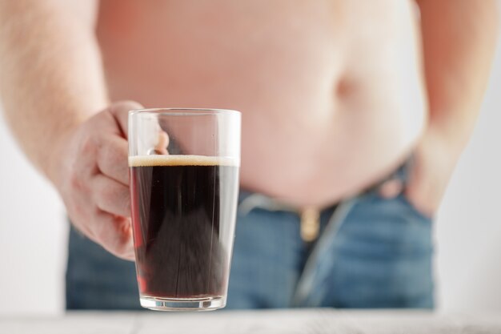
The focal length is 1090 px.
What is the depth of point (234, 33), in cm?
116.3
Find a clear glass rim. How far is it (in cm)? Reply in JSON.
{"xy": [183, 111], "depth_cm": 78.8}
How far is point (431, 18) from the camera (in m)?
1.328
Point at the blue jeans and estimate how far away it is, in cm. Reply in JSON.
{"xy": [290, 265], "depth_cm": 116.5}
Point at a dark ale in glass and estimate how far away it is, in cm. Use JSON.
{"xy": [183, 224], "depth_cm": 79.9}
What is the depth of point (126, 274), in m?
1.148
